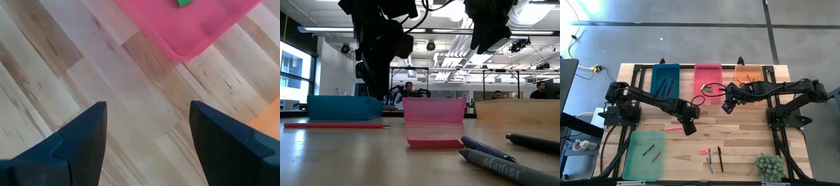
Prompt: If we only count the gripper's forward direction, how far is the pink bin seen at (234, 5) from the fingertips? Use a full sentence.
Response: Along the gripper's pointing direction, the pink bin seen at (234, 5) lies ahead of the fingertips by 8.8 inches.

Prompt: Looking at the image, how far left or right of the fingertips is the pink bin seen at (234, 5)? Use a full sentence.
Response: Relative to the jaws, the side-to-side position of the pink bin seen at (234, 5) is 5.0 inches right.

